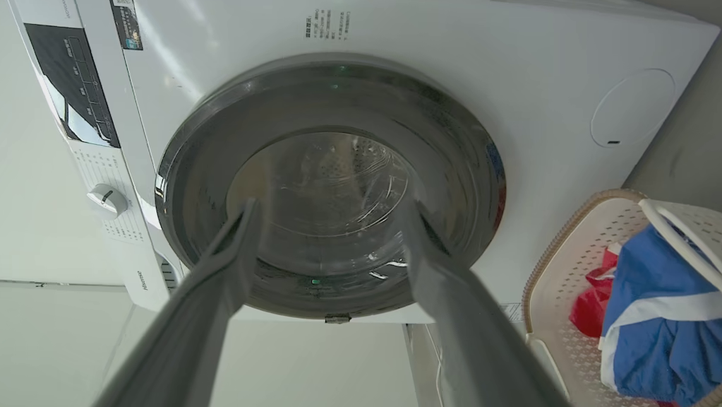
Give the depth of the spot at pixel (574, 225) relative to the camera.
The spot at pixel (574, 225) has a depth from the camera of 19.8in.
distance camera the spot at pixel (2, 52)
The range from the camera to the spot at pixel (2, 52) is 31.9in.
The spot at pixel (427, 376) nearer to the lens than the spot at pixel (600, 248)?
Nope
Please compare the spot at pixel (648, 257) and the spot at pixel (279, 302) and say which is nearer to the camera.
Of the spot at pixel (648, 257) and the spot at pixel (279, 302), the camera is closer to the spot at pixel (648, 257).
